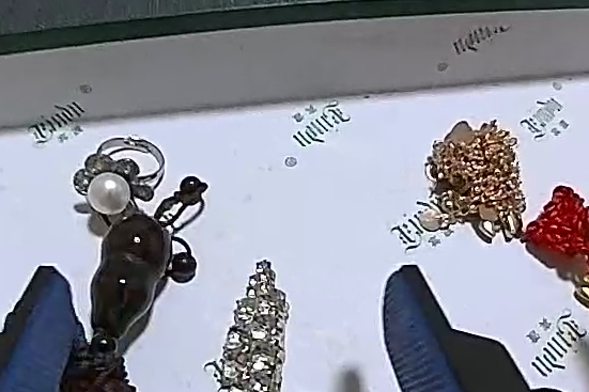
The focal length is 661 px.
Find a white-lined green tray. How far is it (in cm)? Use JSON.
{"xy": [185, 59], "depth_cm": 18.0}
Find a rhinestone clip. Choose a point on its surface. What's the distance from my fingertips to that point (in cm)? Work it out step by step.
Where the fingertips would meet: pixel (229, 288), depth ≈ 13.1 cm
Rhinestone clip: pixel (255, 357), depth ≈ 14.2 cm
Forward = object depth - fingertip depth = 14.2 - 13.1 = 1.1 cm
Right of the fingertips ≈ 0.6 cm
Down from the fingertips ≈ 1.9 cm
Distance = sqrt(forward^2 + right^2 + down^2) = sqrt(1.1^2 + 0.6^2 + 1.9^2) = 2.3 cm
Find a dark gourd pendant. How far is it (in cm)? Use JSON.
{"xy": [128, 275], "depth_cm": 14.4}
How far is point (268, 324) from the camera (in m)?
0.148
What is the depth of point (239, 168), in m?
0.178
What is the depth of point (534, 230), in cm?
15.7
